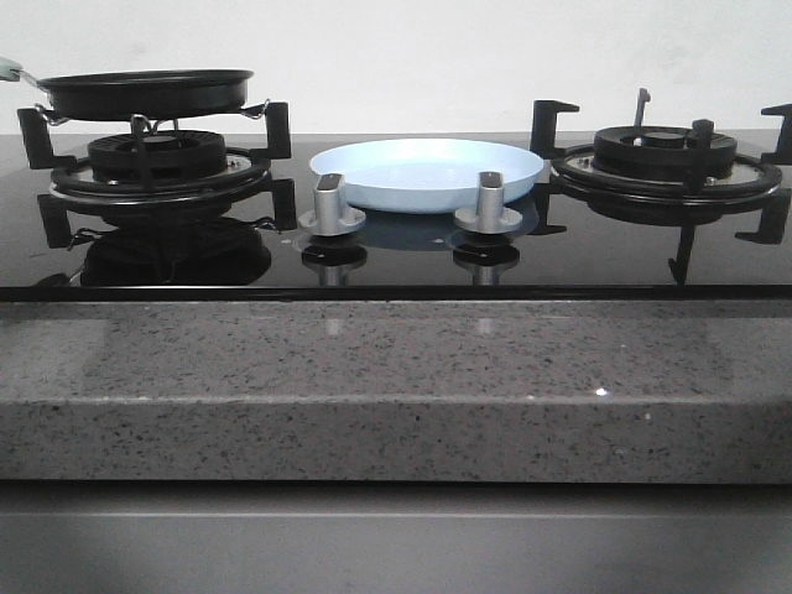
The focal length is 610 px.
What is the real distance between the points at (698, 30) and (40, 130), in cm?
72.6
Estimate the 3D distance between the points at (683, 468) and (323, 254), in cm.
21.6
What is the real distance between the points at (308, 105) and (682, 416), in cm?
65.6
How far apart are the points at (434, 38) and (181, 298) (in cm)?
55.8
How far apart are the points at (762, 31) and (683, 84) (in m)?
0.105
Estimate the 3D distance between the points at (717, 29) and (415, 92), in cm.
37.2
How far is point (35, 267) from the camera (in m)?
0.869
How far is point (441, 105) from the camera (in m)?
0.772
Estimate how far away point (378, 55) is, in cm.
75.5
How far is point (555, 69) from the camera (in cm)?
75.6
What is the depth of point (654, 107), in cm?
77.3
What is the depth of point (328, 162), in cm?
51.7
